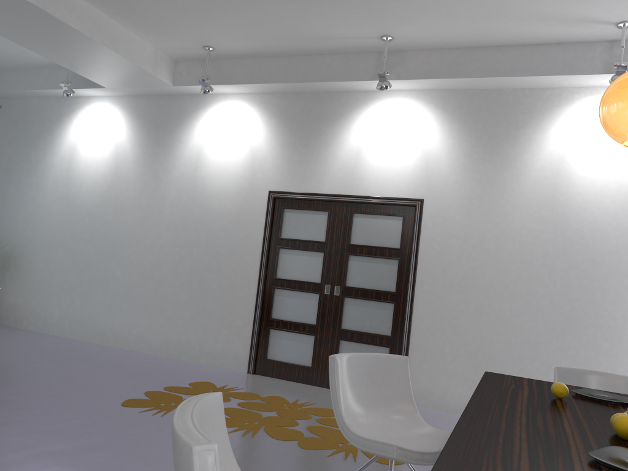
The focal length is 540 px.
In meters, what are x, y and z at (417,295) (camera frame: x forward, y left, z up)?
(5.46, -1.04, -0.61)

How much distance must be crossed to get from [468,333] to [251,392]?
2.16 meters

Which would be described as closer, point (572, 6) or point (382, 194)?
point (572, 6)

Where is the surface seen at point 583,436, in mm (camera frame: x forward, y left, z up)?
(1715, -850, -633)

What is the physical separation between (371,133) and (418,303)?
1857mm

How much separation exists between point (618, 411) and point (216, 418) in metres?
1.61

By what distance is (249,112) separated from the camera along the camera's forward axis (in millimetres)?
6385

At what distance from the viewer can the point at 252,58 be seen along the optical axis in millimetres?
6094

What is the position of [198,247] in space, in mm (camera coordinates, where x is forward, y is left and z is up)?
(6448, 1371, -142)

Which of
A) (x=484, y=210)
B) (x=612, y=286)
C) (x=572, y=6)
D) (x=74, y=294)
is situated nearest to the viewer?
(x=572, y=6)

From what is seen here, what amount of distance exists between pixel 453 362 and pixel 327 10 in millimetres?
3466

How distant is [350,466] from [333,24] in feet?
12.4

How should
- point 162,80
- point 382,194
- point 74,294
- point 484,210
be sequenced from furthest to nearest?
point 74,294
point 162,80
point 382,194
point 484,210

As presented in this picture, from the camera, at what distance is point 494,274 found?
5.21 metres

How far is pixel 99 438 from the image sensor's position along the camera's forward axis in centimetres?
346

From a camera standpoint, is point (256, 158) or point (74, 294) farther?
point (74, 294)

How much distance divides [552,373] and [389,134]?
281cm

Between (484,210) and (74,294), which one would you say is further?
(74,294)

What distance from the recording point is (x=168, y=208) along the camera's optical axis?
6661 millimetres

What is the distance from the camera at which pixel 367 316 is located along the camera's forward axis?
5.66 meters

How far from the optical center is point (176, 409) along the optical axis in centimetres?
145

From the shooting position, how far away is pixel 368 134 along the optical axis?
5.82 meters

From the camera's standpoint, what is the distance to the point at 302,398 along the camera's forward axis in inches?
203
